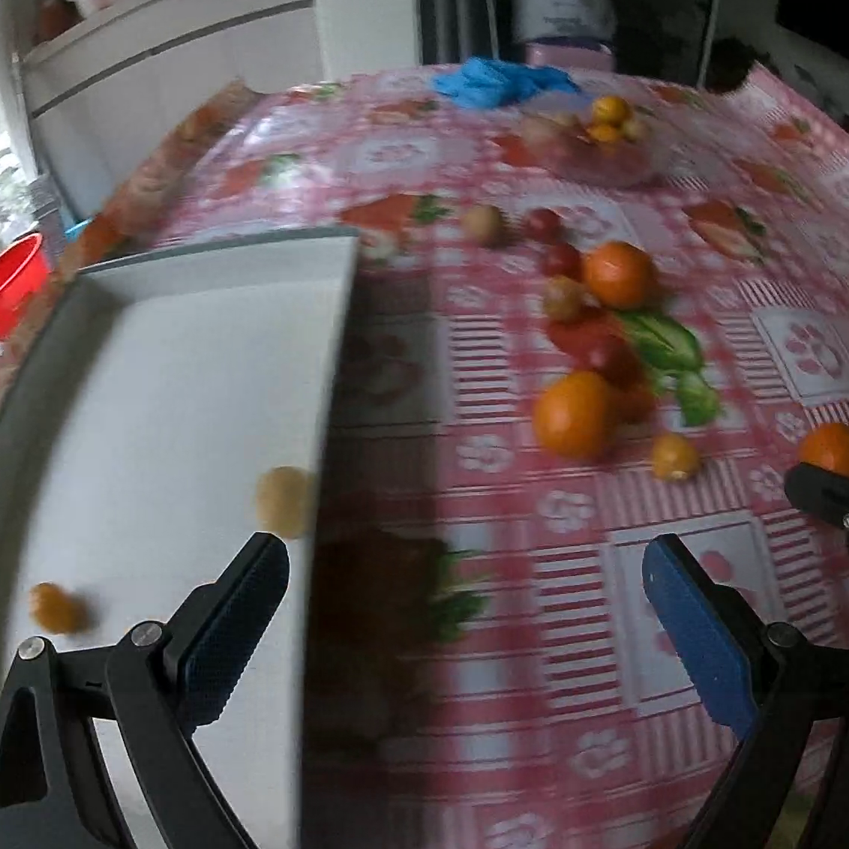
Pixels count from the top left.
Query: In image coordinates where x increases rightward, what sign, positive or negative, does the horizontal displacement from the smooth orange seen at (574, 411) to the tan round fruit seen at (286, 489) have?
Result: negative
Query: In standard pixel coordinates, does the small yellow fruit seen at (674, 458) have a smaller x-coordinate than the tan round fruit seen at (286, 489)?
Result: no
